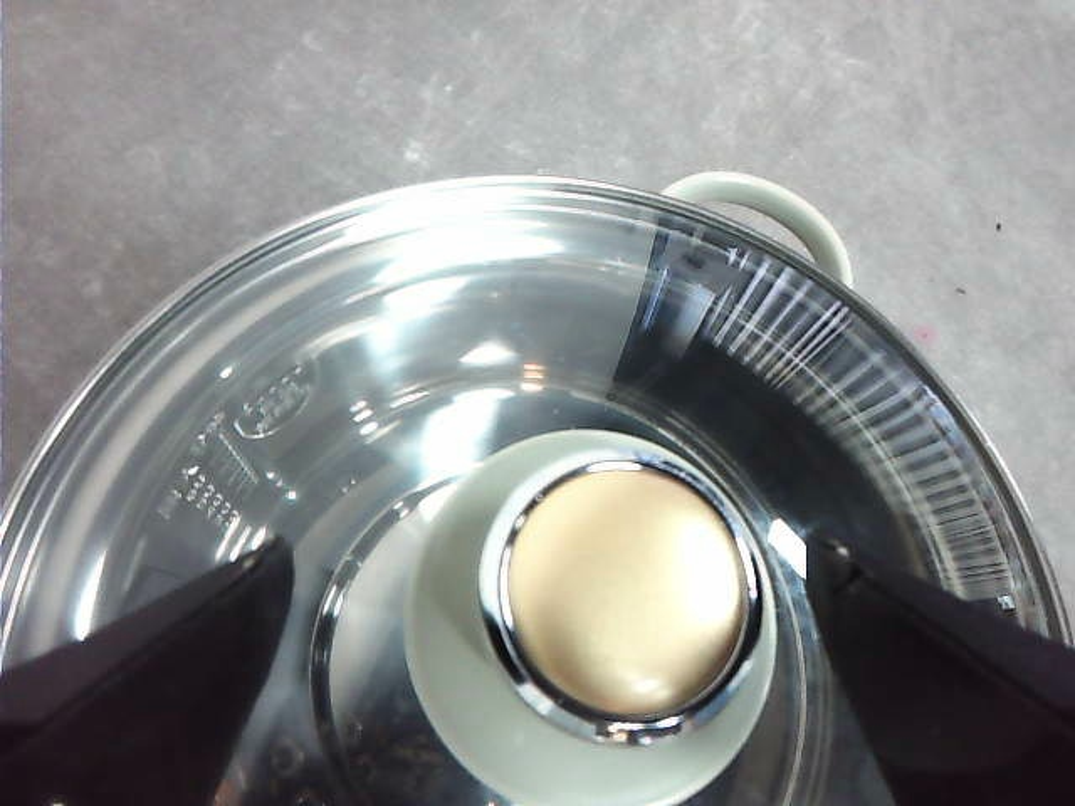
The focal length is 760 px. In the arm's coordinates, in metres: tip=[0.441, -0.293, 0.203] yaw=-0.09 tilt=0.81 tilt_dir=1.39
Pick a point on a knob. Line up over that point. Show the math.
Knob: at (625, 610)
Where the gripper would land: (549, 557)
Gap right in the image ≈ 0.011 m
Gap up in the image ≈ -0.010 m
Image right, in the arm's axes = (cos(yaw), sin(yaw)) = (cos(-0.09), sin(-0.09)) = (0.996, -0.090)
Image up, in the arm's axes = (-sin(yaw), cos(yaw)) = (0.090, 0.996)
Move = gap right × image right + gap up × image up = 0.011 × (0.996, -0.090) + (-0.010) × (0.090, 0.996) = (0.010, -0.011) m
New position = tip + move = (0.441, -0.293) + (0.010, -0.011) = (0.451, -0.304) m
Distance to move = √(0.010² + (-0.011)²) = 0.015 m
Lined up before moving (within 0.02 m)? 0.015 < 0.02, so yes
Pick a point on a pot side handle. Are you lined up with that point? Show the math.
Pot side handle: at (756, 202)
Where the gripper would land: (549, 557)
Gap right in the image ≈ 0.074 m
Gap up in the image ≈ 0.135 m
Image right, in the arm's axes = (cos(yaw), sin(yaw)) = (cos(-0.09), sin(-0.09)) = (0.996, -0.090)
Image up, in the arm's axes = (-sin(yaw), cos(yaw)) = (0.090, 0.996)
Move = gap right × image right + gap up × image up = 0.074 × (0.996, -0.090) + 0.135 × (0.090, 0.996) = (0.086, 0.128) m
New position = tip + move = (0.441, -0.293) + (0.086, 0.128) = (0.527, -0.165) m
Distance to move = √(0.086² + 0.128²) = 0.154 m
Lined up (within 0.02 m)? 0.154 ≥ 0.02, so no
